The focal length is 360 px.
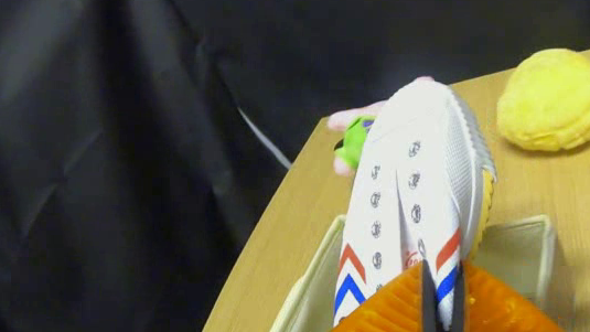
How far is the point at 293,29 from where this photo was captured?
852mm

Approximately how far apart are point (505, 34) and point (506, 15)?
0.157ft

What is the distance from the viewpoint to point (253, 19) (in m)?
0.894

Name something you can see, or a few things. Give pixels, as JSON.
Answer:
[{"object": "open white storage box", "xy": [525, 249]}, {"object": "white shoe", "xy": [411, 186]}]

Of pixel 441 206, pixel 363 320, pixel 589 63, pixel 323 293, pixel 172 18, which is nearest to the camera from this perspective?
pixel 363 320

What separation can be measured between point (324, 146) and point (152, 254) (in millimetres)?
581

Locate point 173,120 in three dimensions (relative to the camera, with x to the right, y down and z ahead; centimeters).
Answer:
(-35.5, -12.7, 99.2)

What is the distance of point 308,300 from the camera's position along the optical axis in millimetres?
256

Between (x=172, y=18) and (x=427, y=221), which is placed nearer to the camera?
(x=427, y=221)

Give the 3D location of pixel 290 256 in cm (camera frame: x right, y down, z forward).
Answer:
(-1.6, 16.1, 56.1)

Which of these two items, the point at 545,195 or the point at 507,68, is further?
the point at 507,68

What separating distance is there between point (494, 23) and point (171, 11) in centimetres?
86.6

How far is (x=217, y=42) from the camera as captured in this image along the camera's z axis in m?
0.990

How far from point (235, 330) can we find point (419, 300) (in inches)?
18.72

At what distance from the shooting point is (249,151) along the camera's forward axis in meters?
1.148

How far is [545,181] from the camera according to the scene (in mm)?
361

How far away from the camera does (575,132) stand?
0.319m

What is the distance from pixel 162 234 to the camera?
942 mm
